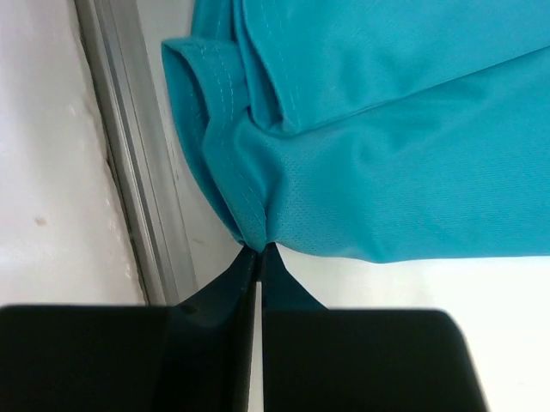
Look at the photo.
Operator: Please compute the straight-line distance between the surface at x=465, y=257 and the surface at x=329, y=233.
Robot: 0.069m
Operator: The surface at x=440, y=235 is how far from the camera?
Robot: 0.162m
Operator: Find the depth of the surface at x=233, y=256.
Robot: 0.178m
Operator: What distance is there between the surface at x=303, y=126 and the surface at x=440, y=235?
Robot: 0.084m
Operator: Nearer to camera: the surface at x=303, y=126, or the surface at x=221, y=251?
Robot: The surface at x=303, y=126
